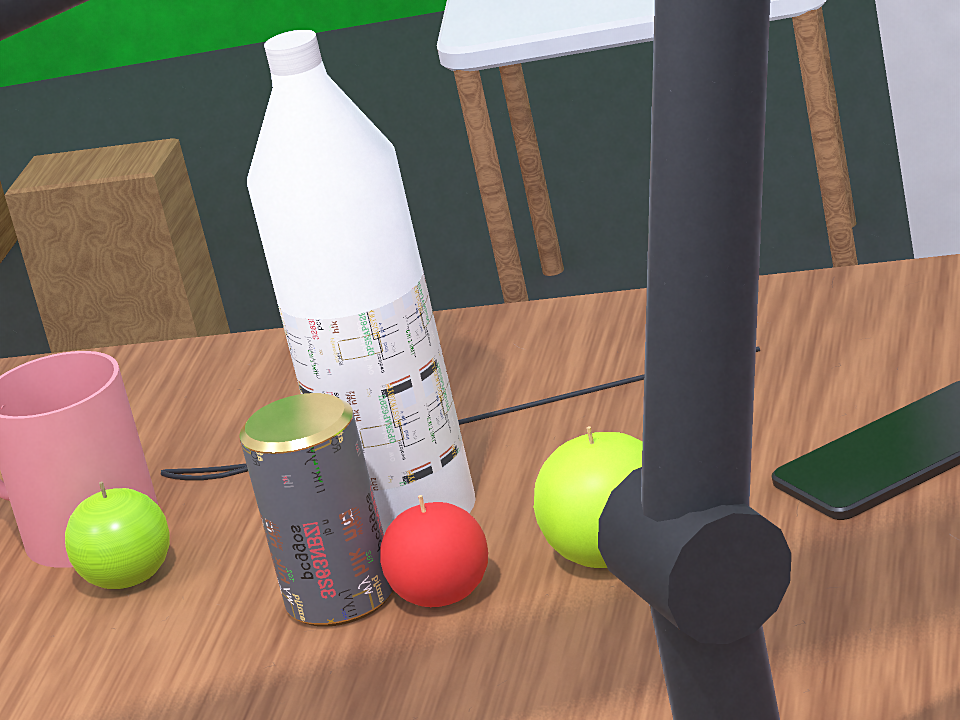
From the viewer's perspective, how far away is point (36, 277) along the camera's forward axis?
3.371 metres

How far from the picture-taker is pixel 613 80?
14.294ft

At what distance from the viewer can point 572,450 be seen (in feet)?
5.433

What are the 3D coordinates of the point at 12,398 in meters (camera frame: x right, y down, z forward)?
(-0.295, 0.024, 1.837)

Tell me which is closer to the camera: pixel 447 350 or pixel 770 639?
pixel 770 639

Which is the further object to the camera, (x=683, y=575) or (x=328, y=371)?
(x=328, y=371)

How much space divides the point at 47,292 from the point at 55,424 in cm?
163.2

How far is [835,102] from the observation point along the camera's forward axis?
364.1cm

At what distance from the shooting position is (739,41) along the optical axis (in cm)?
123.4

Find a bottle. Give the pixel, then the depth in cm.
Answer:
[354,280], 167.4 cm

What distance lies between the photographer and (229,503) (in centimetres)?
184.5

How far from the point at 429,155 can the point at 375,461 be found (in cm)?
253.5

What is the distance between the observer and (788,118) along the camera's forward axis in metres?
4.082

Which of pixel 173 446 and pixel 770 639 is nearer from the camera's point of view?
pixel 770 639

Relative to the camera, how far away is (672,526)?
130.7 centimetres

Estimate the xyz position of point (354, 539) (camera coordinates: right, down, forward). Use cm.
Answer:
(-7.1, 10.2, 165.9)

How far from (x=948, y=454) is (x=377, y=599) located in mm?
343

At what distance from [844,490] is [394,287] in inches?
11.24
